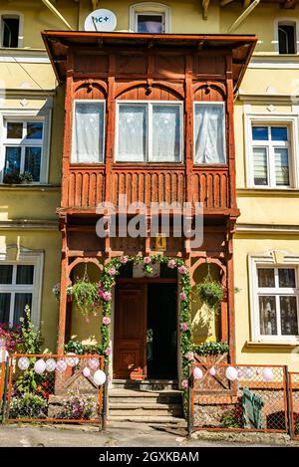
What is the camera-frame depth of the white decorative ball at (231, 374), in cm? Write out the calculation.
Edges: (231, 366), (231, 381)
True size parallel to the image plane: about 27.3 cm
Size in the image = 381 - 366 = 15 px
Focal length: about 520 px
Depth = focal length * true size / size in the image = 520 * 27.3 / 15 = 946.4 cm
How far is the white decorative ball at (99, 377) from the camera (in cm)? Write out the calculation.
Edges: (98, 369), (98, 386)
True size parallel to the image plane: about 30.7 cm
Size in the image = 386 - 369 = 17 px
Depth = focal length * true size / size in the image = 520 * 30.7 / 17 = 939.1 cm
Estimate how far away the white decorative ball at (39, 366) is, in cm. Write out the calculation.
Edges: (40, 358), (40, 374)
True size parallel to the image plane: about 28.6 cm
Size in the image = 374 - 358 = 16 px
Depth = focal length * true size / size in the image = 520 * 28.6 / 16 = 929.5 cm
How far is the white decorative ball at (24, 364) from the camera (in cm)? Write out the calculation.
Edges: (23, 356), (23, 370)
True size parallel to the image plane: about 26.7 cm
Size in the image = 370 - 356 = 14 px
Depth = focal length * true size / size in the image = 520 * 26.7 / 14 = 991.7 cm
